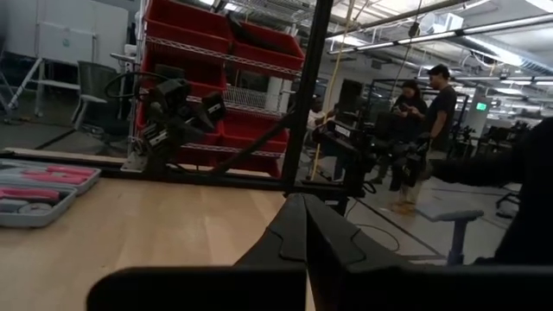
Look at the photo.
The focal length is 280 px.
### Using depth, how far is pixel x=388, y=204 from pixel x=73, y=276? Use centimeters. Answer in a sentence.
Pixel x=388, y=204 and pixel x=73, y=276 are 352.9 centimeters apart.

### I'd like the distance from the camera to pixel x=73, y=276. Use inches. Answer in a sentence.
Pixel x=73, y=276 is at a depth of 13.8 inches.

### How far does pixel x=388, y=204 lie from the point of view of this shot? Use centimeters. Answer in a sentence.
Along the camera's viewing axis, pixel x=388, y=204 is 345.6 centimeters out.

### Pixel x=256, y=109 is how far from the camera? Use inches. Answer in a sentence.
Pixel x=256, y=109 sits 96.9 inches from the camera.

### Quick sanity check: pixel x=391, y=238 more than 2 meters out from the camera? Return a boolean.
True

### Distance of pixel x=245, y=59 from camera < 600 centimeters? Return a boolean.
True

